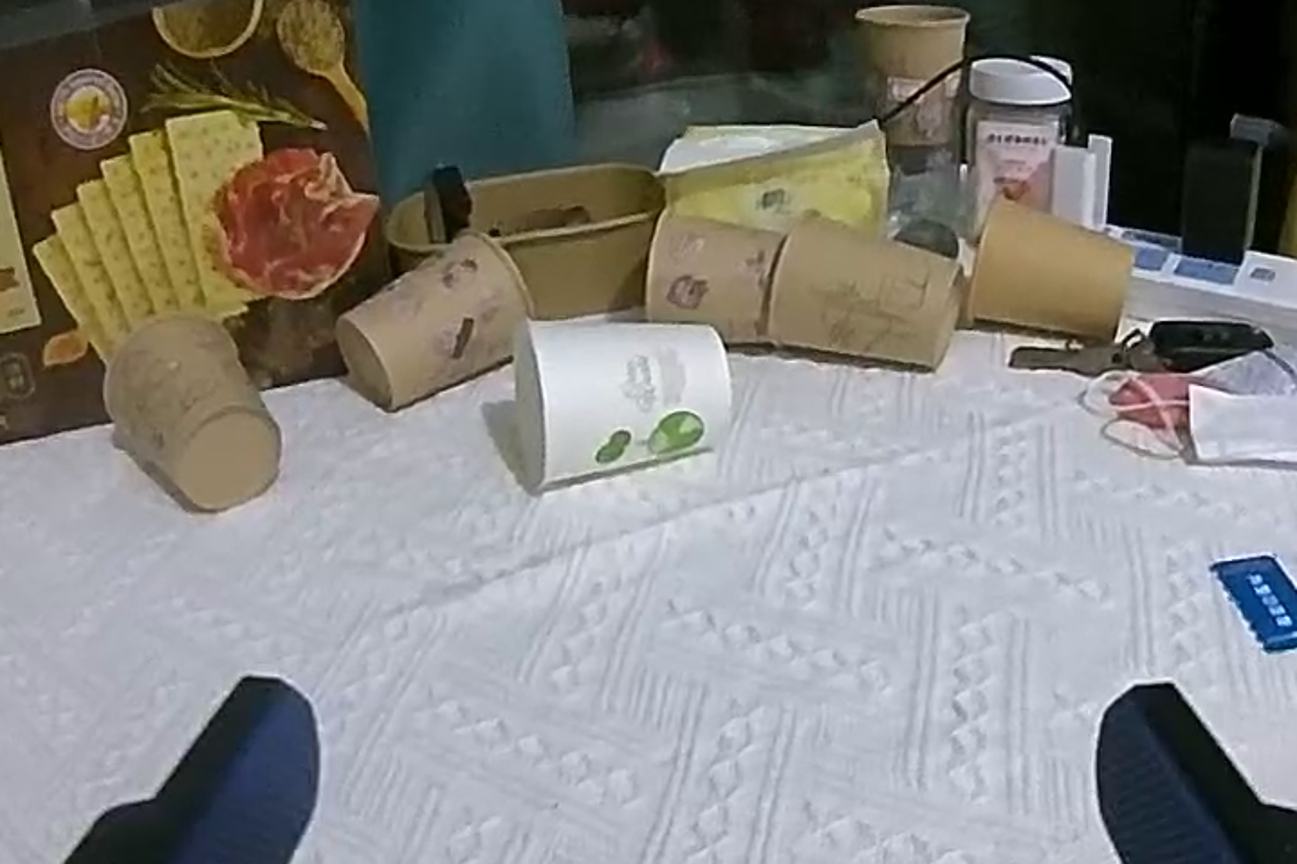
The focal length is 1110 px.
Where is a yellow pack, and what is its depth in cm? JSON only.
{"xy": [785, 179], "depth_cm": 59.5}
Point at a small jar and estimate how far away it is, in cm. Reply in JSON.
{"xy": [1020, 130], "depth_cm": 65.2}
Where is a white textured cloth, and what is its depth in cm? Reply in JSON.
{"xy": [776, 619], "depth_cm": 38.7}
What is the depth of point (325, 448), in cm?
51.7
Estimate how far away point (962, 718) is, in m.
0.336
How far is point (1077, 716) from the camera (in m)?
0.331
